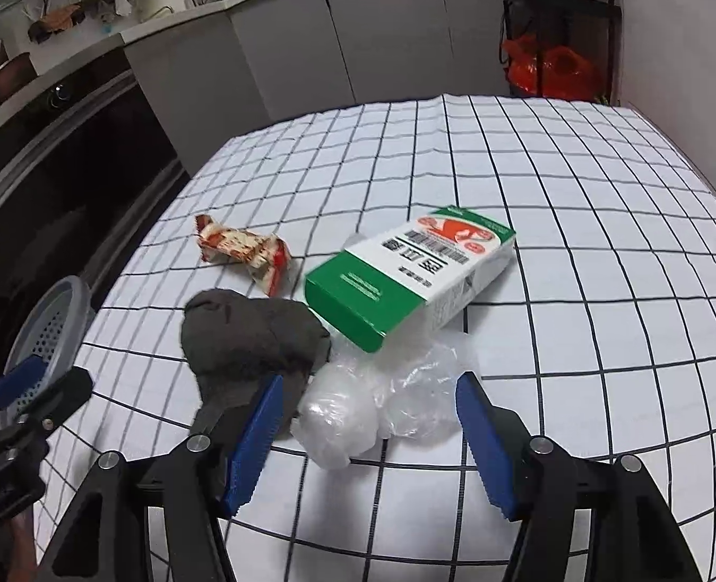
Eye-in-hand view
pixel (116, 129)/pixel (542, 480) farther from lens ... pixel (116, 129)
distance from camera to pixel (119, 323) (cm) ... 26
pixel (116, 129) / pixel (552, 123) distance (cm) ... 82
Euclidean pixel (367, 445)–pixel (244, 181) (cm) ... 34
